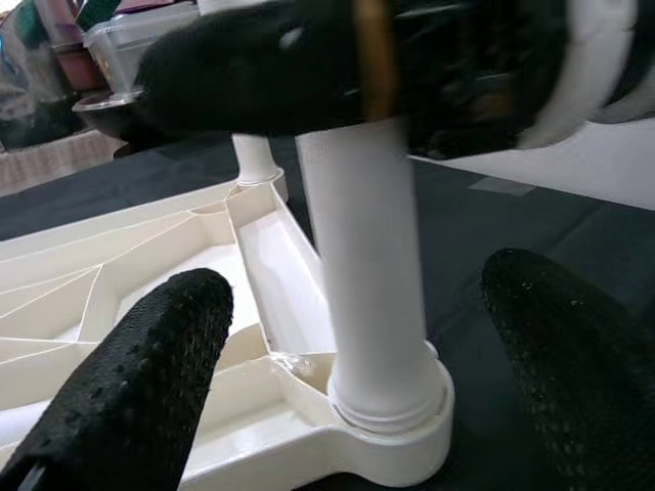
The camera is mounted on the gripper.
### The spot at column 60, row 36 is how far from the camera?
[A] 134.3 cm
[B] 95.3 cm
[B]

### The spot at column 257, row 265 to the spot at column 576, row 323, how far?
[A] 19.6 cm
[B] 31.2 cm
[B]

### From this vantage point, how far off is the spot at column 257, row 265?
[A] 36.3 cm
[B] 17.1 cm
[A]

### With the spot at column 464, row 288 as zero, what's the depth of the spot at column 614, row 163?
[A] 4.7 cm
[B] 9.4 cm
[B]

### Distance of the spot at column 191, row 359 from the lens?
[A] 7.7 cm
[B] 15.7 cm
[A]

